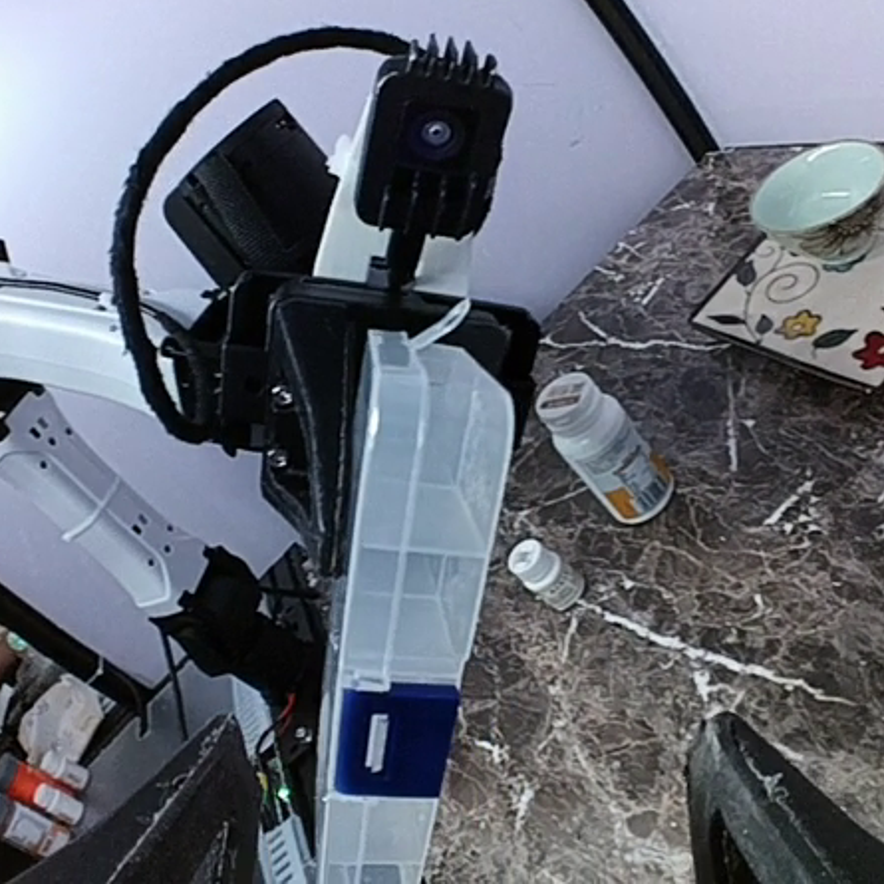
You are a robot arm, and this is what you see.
Is the floral tile at 845,322 closer to the image's right edge than to its left edge? yes
Which side border of the image, right or left, has less space between it and the floral tile at 845,322? right
